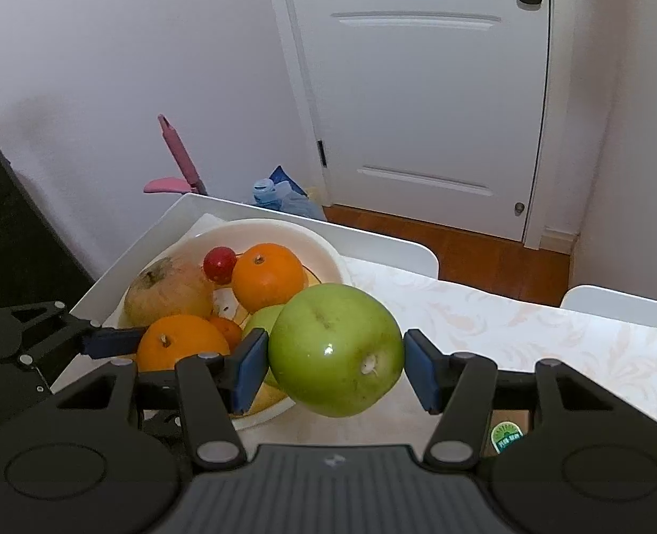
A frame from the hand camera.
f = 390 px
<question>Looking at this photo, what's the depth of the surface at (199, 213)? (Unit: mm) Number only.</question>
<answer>411</answer>
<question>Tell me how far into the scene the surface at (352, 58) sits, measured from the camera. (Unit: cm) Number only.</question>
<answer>109.5</answer>
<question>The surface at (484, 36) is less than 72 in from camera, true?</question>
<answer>yep</answer>
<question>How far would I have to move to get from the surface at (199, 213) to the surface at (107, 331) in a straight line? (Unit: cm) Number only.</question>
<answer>22.3</answer>
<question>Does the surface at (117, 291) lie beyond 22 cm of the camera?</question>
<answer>yep</answer>
